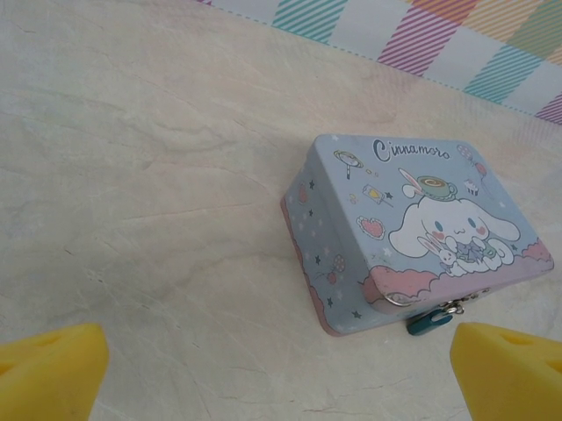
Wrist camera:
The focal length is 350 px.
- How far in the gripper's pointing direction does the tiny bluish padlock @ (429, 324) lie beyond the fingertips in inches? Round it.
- 5 inches
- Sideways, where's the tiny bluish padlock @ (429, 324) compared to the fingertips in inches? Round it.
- 4 inches right
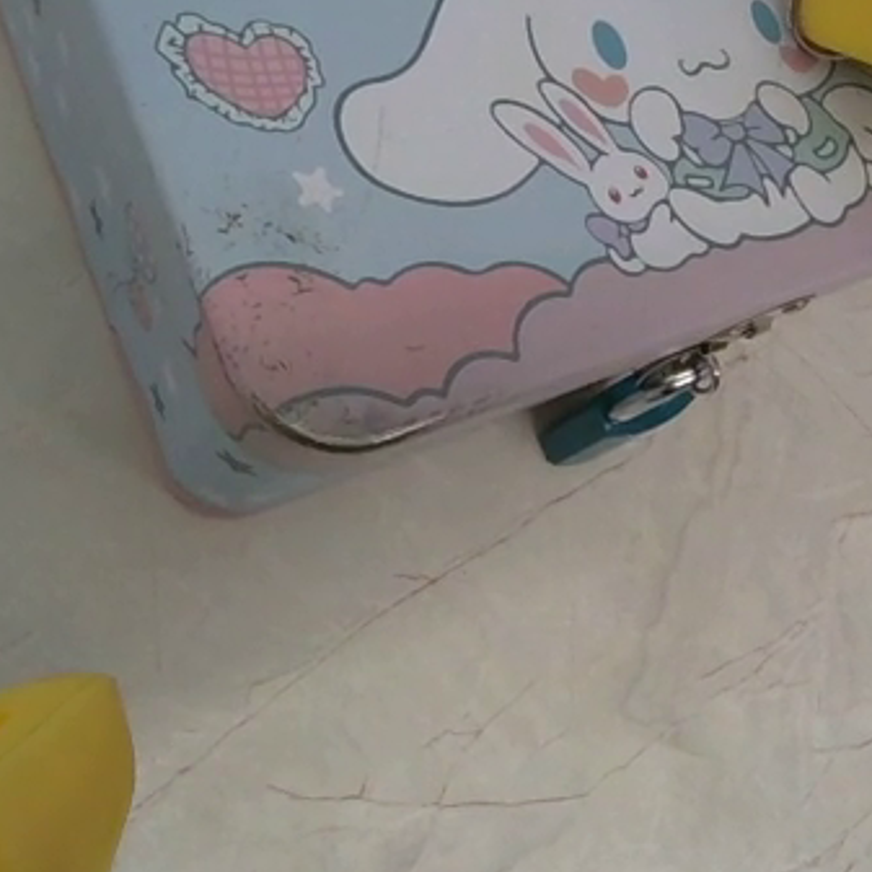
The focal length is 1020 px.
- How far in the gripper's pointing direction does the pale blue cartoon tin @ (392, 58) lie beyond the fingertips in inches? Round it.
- 3 inches
